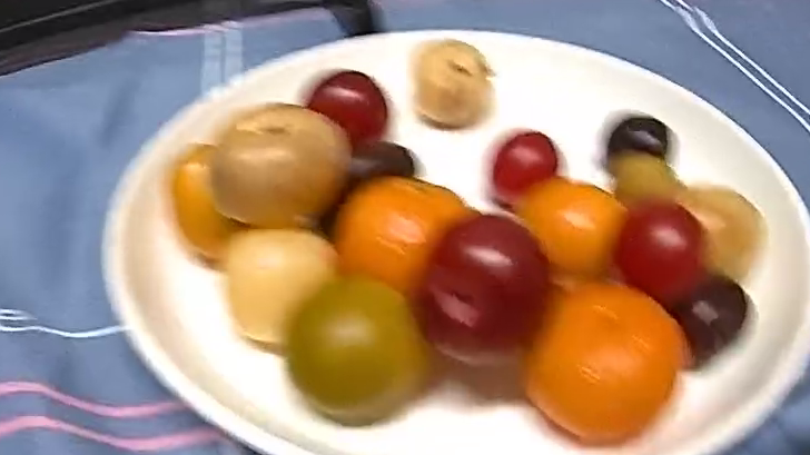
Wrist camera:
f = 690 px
checking depth order, the tan round fruit near x=283, y=158 or the red fruit near x=481, y=298 nearer the camera?
A: the red fruit
B: the tan round fruit
A
1.9 centimetres of clearance, enough for the tan round fruit near x=283, y=158?
A: No
B: Yes
A
So how far away from us is the white plate in this picture?
A: 18.9 centimetres
B: 9.3 centimetres
A
In this image, is the red fruit near x=481, y=298 narrower than 6 centimetres?
A: Yes
B: No
A
